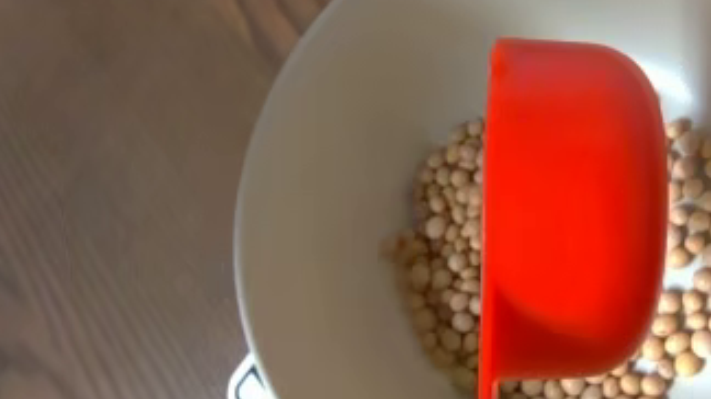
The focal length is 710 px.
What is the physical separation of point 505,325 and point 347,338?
0.125 meters

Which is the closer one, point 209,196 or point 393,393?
point 393,393

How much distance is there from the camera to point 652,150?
0.102 m

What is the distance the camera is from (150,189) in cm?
37.3

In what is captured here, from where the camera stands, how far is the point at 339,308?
0.222 meters

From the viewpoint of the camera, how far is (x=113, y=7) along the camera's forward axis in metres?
0.416

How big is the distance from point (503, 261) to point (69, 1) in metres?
0.400

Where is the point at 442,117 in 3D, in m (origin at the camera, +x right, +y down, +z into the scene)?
(0.031, -0.028, 0.245)

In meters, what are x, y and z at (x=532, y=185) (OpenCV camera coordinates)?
(0.025, -0.002, 0.097)

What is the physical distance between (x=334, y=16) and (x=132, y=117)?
8.27 inches

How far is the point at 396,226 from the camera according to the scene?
0.811 feet

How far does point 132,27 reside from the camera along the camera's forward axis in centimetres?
40.5

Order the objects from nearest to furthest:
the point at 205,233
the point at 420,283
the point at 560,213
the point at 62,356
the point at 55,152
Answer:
1. the point at 560,213
2. the point at 420,283
3. the point at 205,233
4. the point at 62,356
5. the point at 55,152

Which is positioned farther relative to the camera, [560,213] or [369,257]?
[369,257]

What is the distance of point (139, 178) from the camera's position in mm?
378

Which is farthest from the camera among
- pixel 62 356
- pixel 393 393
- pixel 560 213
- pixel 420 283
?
pixel 62 356

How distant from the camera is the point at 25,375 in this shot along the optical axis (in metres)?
0.387

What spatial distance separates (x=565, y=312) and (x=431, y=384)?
0.135m

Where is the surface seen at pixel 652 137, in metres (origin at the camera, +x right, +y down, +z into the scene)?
(0.045, -0.010, 0.103)

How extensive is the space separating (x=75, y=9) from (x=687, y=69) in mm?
346

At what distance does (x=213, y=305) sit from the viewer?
1.105 feet

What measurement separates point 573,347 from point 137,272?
300 millimetres

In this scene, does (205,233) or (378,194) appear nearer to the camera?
(378,194)
